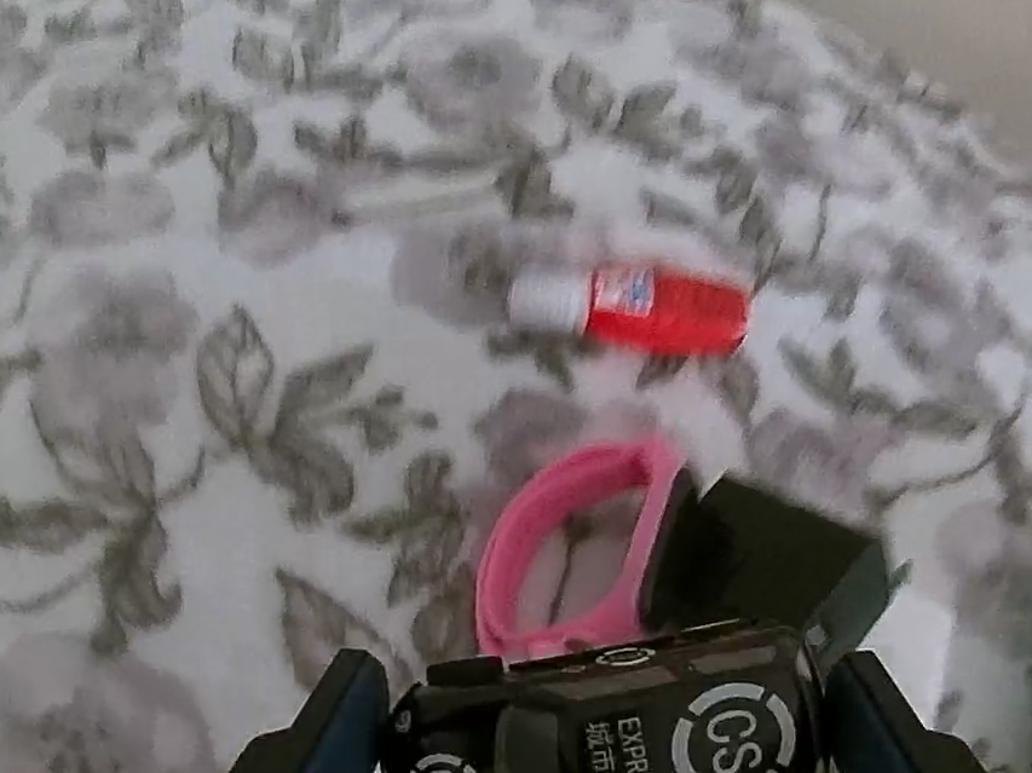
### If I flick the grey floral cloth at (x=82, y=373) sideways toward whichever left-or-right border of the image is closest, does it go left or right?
left

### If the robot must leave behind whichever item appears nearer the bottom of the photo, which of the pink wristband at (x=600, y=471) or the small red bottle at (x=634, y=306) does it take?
the small red bottle

